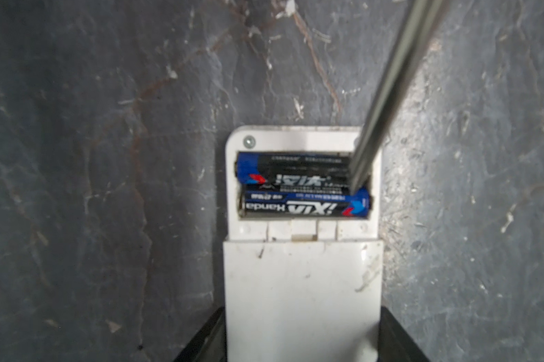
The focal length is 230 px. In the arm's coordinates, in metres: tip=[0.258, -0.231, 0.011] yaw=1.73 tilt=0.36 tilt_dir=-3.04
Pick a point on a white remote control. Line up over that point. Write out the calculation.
White remote control: pixel (300, 268)
Spot straight below the gripper: (297, 322)
Error right in the image ≈ 0.001 m
Error up in the image ≈ 0.027 m
Image right, in the arm's axes = (cos(yaw), sin(yaw)) = (cos(1.73), sin(1.73)) = (-0.159, 0.987)
Image up, in the arm's axes = (-sin(yaw), cos(yaw)) = (-0.987, -0.159)
Move = error right × image right + error up × image up = 0.001 × (-0.159, 0.987) + 0.027 × (-0.987, -0.159) = (-0.027, -0.003) m
Goal = tip + move = (0.258, -0.231) + (-0.027, -0.003) = (0.231, -0.234) m
Length of the move = √((-0.027)² + (-0.003)²) = 0.027 m
Already lined up (within 0.02 m)? 0.027 ≥ 0.02, so no
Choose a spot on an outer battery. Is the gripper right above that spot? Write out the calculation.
Outer battery: pixel (297, 170)
Spot straight below the gripper: (297, 322)
Error right in the image ≈ 0.000 m
Error up in the image ≈ 0.059 m
Image right, in the arm's axes = (cos(yaw), sin(yaw)) = (cos(1.73), sin(1.73)) = (-0.159, 0.987)
Image up, in the arm's axes = (-sin(yaw), cos(yaw)) = (-0.987, -0.159)
Move = error right × image right + error up × image up = 0.000 × (-0.159, 0.987) + 0.059 × (-0.987, -0.159) = (-0.058, -0.009) m
Goal = tip + move = (0.258, -0.231) + (-0.058, -0.009) = (0.200, -0.240) m
Length of the move = √((-0.058)² + (-0.009)²) = 0.059 m
Lined up (within 0.02 m)? 0.059 ≥ 0.02, so no
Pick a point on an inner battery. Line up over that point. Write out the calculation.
Inner battery: pixel (304, 205)
Spot straight below the gripper: (297, 322)
Error right in the image ≈ 0.003 m
Error up in the image ≈ 0.047 m
Image right, in the arm's axes = (cos(yaw), sin(yaw)) = (cos(1.73), sin(1.73)) = (-0.159, 0.987)
Image up, in the arm's axes = (-sin(yaw), cos(yaw)) = (-0.987, -0.159)
Move = error right × image right + error up × image up = 0.003 × (-0.159, 0.987) + 0.047 × (-0.987, -0.159) = (-0.047, -0.005) m
Goal = tip + move = (0.258, -0.231) + (-0.047, -0.005) = (0.211, -0.236) m
Length of the move = √((-0.047)² + (-0.005)²) = 0.047 m
Already lined up (within 0.02 m)? 0.047 ≥ 0.02, so no
